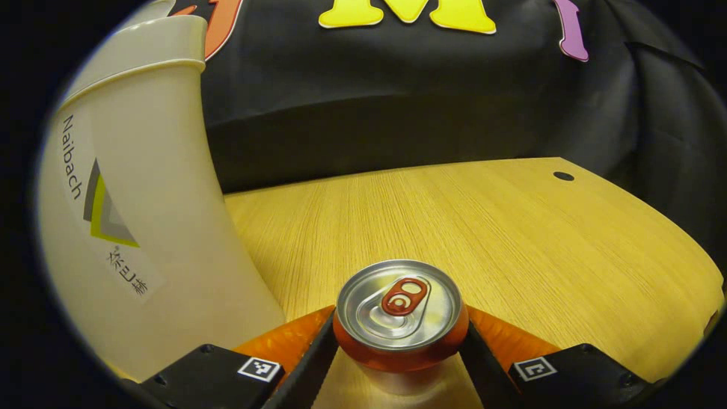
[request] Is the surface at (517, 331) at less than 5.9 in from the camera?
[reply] Yes
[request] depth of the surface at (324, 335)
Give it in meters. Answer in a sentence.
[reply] From the lens, the surface at (324, 335) is about 0.106 m away.
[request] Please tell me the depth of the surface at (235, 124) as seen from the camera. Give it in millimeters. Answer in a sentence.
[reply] From the lens, the surface at (235, 124) is about 370 mm away.
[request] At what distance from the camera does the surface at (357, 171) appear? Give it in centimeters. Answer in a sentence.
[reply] The distance from the camera to the surface at (357, 171) is 46.0 cm.
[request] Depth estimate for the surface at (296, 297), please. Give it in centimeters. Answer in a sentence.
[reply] The distance from the camera to the surface at (296, 297) is 22.6 cm.
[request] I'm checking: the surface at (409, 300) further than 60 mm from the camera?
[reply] Yes
